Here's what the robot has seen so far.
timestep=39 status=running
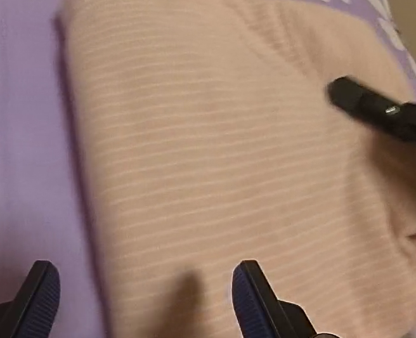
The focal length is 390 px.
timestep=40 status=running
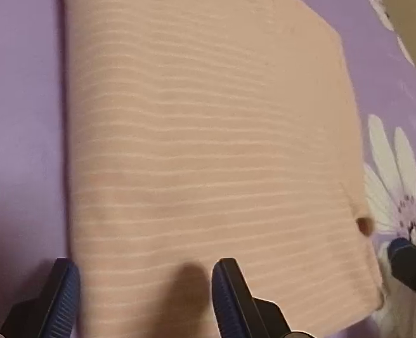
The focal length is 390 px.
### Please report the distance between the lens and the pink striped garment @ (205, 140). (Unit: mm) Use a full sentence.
The camera is separated from the pink striped garment @ (205, 140) by 151 mm.

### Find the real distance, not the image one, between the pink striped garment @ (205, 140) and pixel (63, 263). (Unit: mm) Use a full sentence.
The vector from the pink striped garment @ (205, 140) to pixel (63, 263) has a length of 72 mm.

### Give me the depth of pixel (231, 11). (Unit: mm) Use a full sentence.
Relative to the camera, pixel (231, 11) sits at a depth of 200 mm.

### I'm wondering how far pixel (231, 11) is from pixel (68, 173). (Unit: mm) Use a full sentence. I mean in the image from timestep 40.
Taking depth into account, pixel (68, 173) and pixel (231, 11) are 126 mm apart.

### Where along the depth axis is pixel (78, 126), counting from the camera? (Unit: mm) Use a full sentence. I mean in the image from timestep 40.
Relative to the camera, pixel (78, 126) sits at a depth of 133 mm.

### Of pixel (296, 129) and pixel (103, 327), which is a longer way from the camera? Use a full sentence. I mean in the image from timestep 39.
As for pixel (296, 129) and pixel (103, 327), the farther away is pixel (296, 129).

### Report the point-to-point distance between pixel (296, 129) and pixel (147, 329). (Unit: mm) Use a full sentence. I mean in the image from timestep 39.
The direct distance between pixel (296, 129) and pixel (147, 329) works out to 124 mm.

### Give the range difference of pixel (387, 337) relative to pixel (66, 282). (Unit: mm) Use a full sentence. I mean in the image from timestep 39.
The depth of pixel (387, 337) exceeds that of pixel (66, 282) by 33 mm.

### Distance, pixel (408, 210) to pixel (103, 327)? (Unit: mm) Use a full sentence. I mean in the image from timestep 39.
The real-world distance between pixel (408, 210) and pixel (103, 327) is approximately 175 mm.

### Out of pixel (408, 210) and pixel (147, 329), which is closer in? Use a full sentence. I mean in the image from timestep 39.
Out of pixel (408, 210) and pixel (147, 329), closest to the camera is pixel (147, 329).

